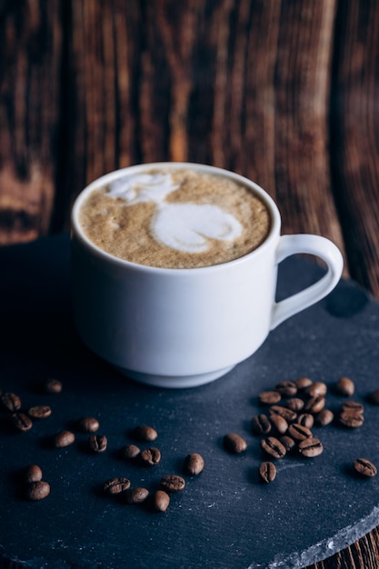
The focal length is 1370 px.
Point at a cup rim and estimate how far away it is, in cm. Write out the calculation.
Pixel: (173, 165)
Edges: (71, 216), (278, 214)
Apparent span = √((278 − 71)² + (216 − 214)²) = 207 px
Actual span ≈ 8.7 cm
Depth = focal length × actual span / apparent span = 1370 × 8.7 / 207 = 57.6 cm
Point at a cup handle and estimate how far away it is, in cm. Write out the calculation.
Pixel: (315, 288)
Edges: (273, 329), (322, 237)
Apparent span = √((322 − 273)² + (329 − 237)²) = 104 px
Actual span ≈ 4.3 cm
Depth = focal length × actual span / apparent span = 1370 × 4.3 / 104 = 56.6 cm
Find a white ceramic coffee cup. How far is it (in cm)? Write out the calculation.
Pixel: (186, 299)
Edges: (75, 315), (339, 277)
Apparent span = √((339 − 75)² + (315 − 277)²) = 267 px
Actual span ≈ 10.8 cm
Depth = focal length × actual span / apparent span = 1370 × 10.8 / 267 = 55.4 cm
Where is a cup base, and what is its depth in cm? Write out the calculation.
Pixel: (174, 378)
Edges: (121, 373), (234, 366)
Apparent span = √((234 − 121)² + (373 − 366)²) = 113 px
Actual span ≈ 4.8 cm
Depth = focal length × actual span / apparent span = 1370 × 4.8 / 113 = 58.2 cm
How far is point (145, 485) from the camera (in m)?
0.537
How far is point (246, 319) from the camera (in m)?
0.563
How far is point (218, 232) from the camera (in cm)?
56.5
